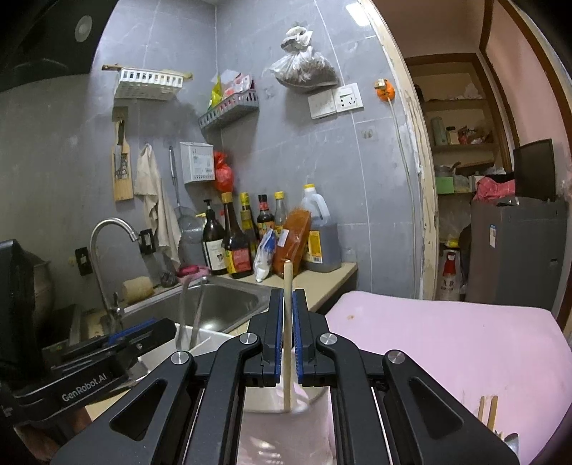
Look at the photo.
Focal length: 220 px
- Kindly provide the distance between point (196, 270) and point (274, 69). (Unit: centimetres)
- 73.3 centimetres
- Kindly provide the distance between point (316, 321) and point (323, 150). (Unit: centimetres)
- 63.6 centimetres
- Kindly provide the distance between point (235, 179) and point (316, 206). (Unit: centimetres)
- 43.7 centimetres
- Can you tell how far point (316, 206) is from the camera in centimetres?
- 61.9 centimetres
- What depth does the camera see point (316, 321) at in centimetres?
- 9.6 centimetres
- Would you say point (339, 278) lies more than 20 centimetres from where the camera is?
- yes
- Range to point (196, 270) in centimetres?
- 74.2 centimetres
- whats closer to the camera point (235, 179) or point (323, 150)
- point (323, 150)
